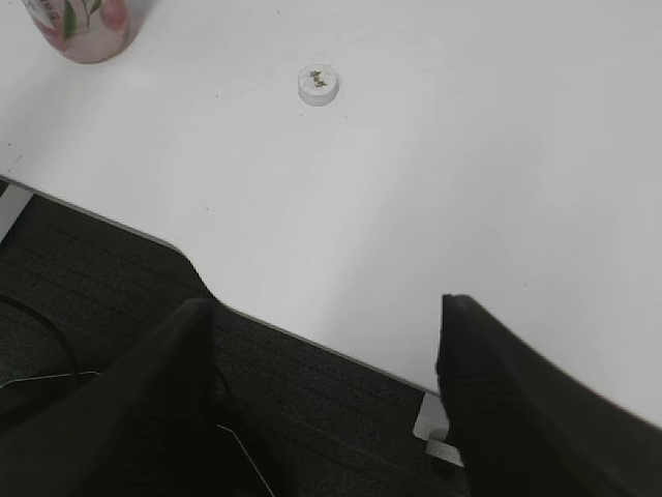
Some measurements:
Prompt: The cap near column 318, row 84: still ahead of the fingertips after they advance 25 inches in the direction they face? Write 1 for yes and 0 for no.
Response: 0

